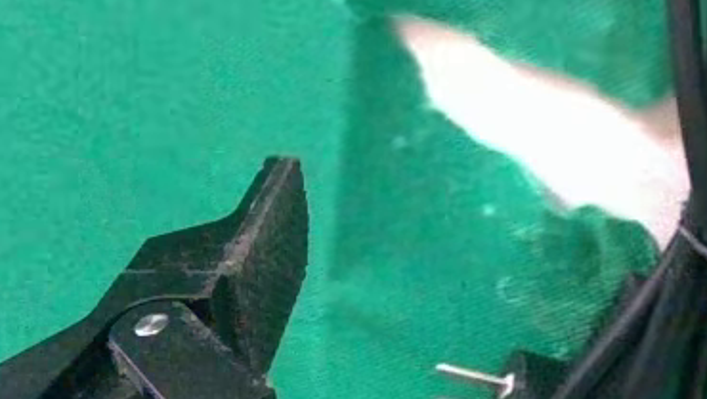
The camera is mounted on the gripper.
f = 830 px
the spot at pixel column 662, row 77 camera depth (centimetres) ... 20.4
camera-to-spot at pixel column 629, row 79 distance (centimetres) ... 20.8
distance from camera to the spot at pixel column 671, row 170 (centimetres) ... 20.9
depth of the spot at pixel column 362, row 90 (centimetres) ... 24.0
